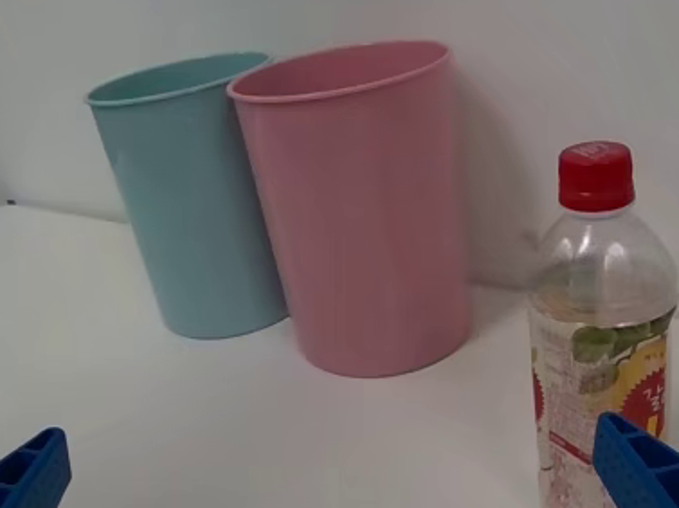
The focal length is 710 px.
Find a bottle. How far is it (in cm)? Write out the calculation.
Position in the image: (598, 353)
Endpoints: (530, 341), (667, 354)
Size in pixels = √((667 - 530)² + (354 - 341)²) = 138 px
Actual size ≈ 6.0 cm
Depth = focal length · actual size / size in pixels = 710 · 6.0 / 138 = 30.9 cm
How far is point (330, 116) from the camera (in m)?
0.44
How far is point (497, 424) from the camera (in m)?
0.47
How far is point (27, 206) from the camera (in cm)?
109.5
